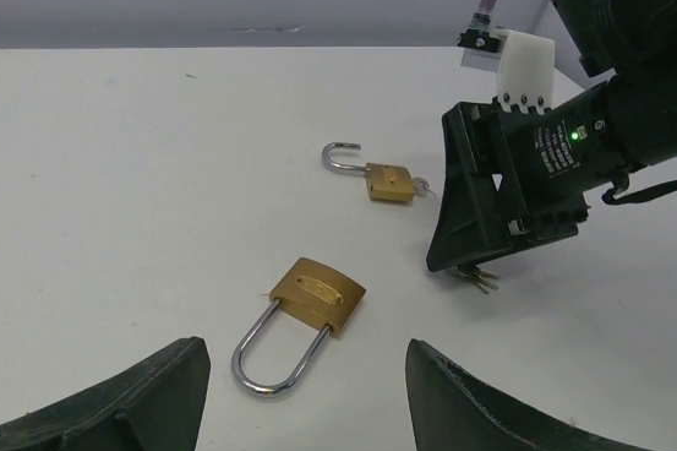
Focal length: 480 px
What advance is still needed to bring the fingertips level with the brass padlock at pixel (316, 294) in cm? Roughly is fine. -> 13 cm
